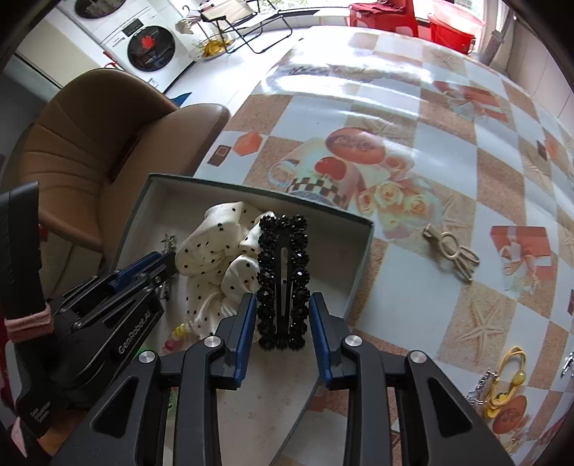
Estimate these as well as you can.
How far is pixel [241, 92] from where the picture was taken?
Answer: It's roughly 109.5 cm from the lens.
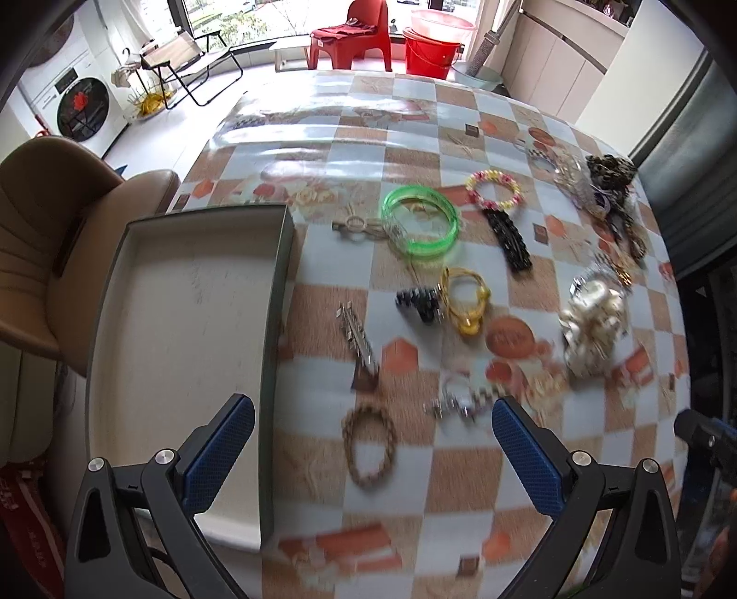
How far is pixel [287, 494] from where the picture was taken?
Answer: It's roughly 19.2 cm from the lens.
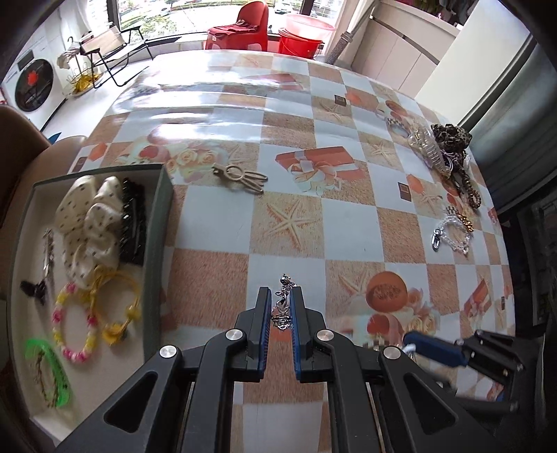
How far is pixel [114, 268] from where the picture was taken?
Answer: It's roughly 13.8 cm from the lens.
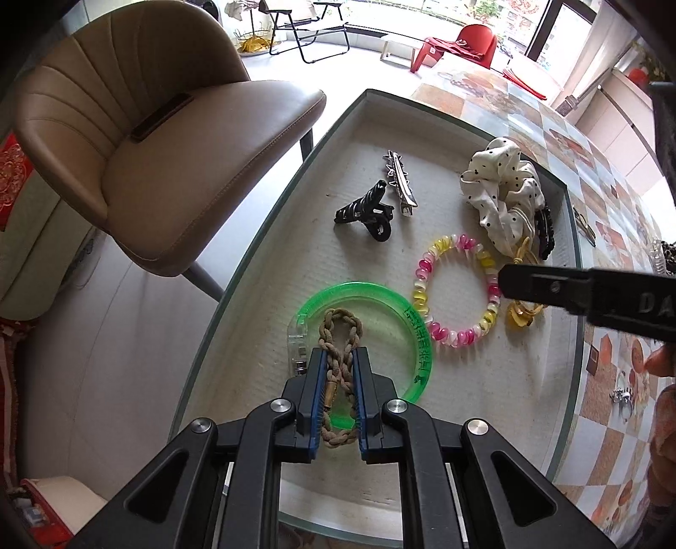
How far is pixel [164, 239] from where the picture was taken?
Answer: It's roughly 29.3 cm from the lens.
